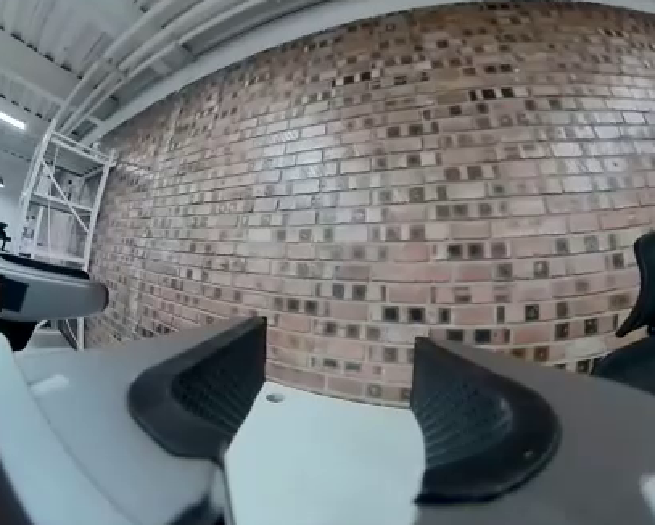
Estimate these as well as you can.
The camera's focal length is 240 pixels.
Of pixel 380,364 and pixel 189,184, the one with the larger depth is pixel 189,184.
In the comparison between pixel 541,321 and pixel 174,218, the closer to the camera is pixel 541,321.
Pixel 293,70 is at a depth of 0.908m.
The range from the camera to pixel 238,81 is 1.043m.
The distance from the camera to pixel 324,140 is 0.821m.
